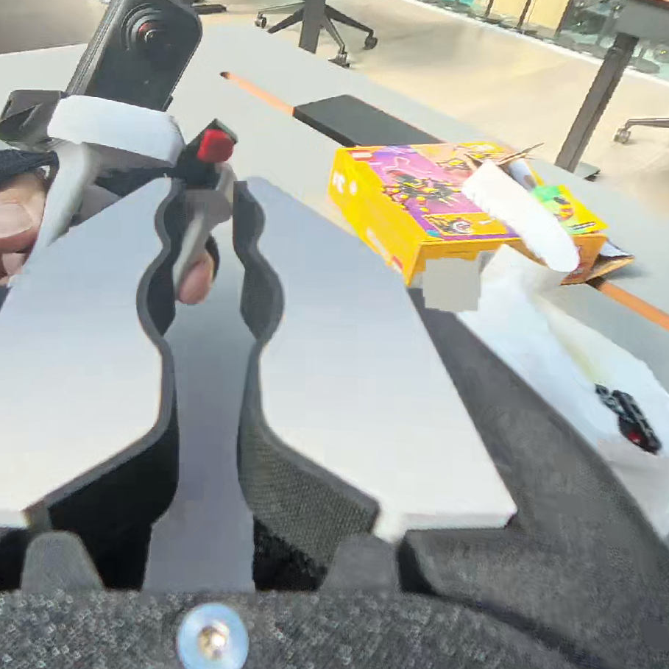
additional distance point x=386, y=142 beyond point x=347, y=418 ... 21.3in
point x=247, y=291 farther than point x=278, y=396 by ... 1.0in
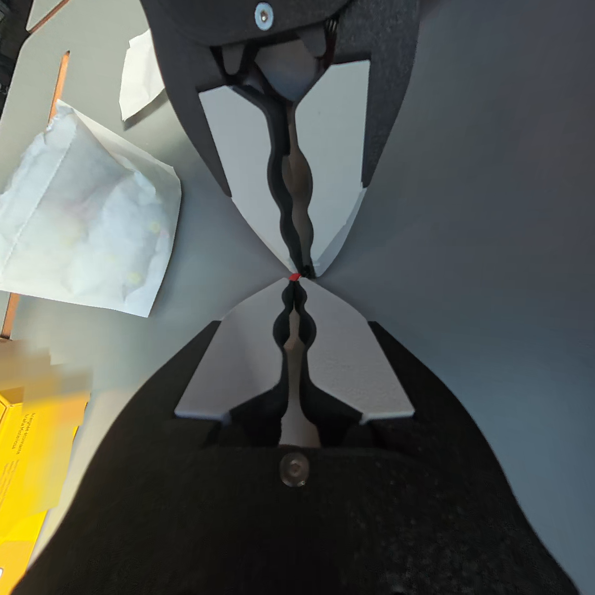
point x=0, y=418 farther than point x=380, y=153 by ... 2.2in
